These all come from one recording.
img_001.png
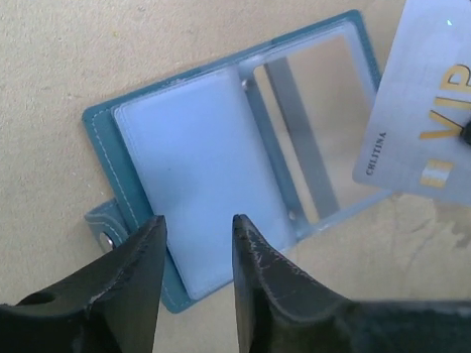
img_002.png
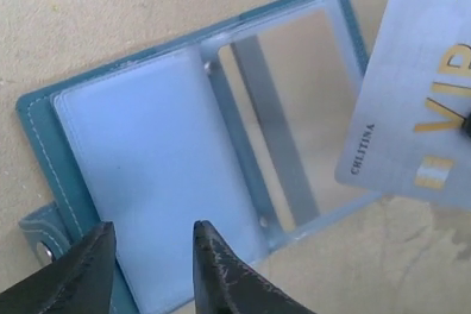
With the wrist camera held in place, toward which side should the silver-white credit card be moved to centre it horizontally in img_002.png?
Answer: left
